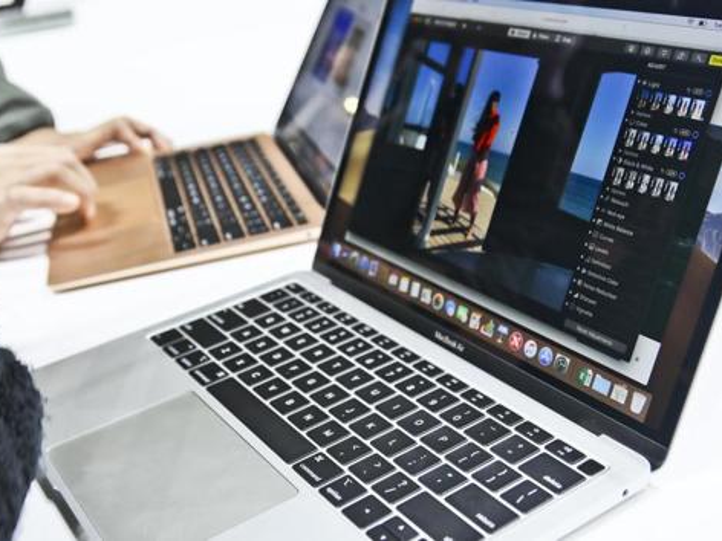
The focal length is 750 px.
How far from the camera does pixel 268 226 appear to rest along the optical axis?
722mm

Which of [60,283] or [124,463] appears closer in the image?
[124,463]

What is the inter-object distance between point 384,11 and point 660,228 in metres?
0.31

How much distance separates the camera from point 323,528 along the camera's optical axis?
0.36 metres

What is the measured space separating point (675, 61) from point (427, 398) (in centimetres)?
23

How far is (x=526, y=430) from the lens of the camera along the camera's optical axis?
0.41m

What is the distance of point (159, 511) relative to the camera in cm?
38

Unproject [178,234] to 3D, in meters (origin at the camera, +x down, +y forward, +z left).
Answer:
(-0.03, 0.72, 0.17)

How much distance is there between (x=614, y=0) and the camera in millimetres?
442

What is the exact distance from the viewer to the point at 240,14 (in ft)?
4.11

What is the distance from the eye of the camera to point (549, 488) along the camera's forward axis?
14.6 inches

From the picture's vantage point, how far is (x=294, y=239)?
72 centimetres

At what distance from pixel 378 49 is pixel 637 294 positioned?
1.00 ft

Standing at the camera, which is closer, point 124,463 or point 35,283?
point 124,463

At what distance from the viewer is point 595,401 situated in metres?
0.42

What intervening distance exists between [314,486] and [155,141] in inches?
26.8

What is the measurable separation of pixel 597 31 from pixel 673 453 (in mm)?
252

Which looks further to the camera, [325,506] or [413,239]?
[413,239]

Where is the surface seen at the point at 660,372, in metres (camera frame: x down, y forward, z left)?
(0.05, 0.40, -0.16)

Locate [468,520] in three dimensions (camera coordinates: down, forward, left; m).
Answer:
(0.12, 0.35, -0.05)

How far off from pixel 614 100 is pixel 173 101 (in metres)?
0.86

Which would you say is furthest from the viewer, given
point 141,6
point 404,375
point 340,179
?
point 141,6

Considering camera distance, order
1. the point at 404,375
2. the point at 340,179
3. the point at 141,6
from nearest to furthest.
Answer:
1. the point at 404,375
2. the point at 340,179
3. the point at 141,6
